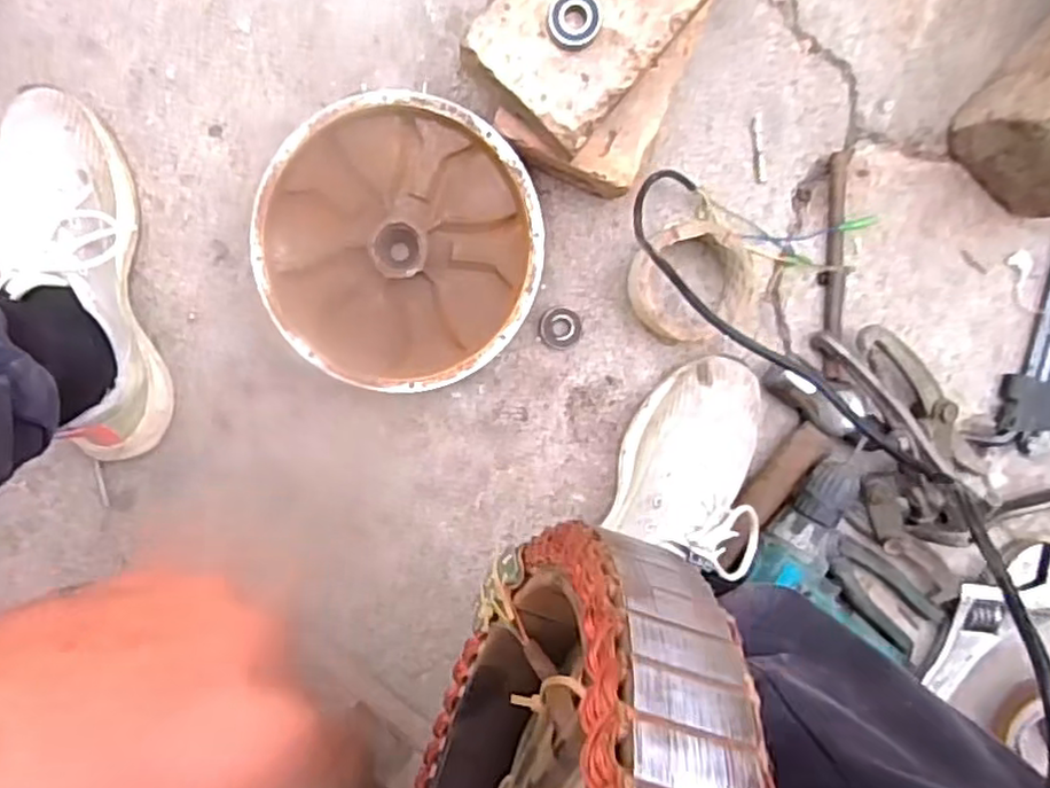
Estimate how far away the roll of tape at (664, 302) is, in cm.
60.9
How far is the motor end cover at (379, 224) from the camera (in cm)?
59.7
